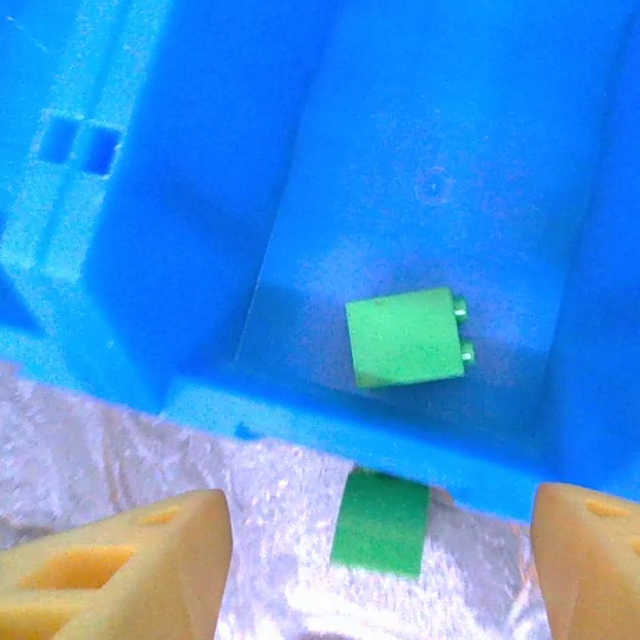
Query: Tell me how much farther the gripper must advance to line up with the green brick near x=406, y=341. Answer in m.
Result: 0.098 m
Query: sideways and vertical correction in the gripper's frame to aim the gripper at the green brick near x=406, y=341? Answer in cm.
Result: right by 1.0 cm; down by 2.0 cm
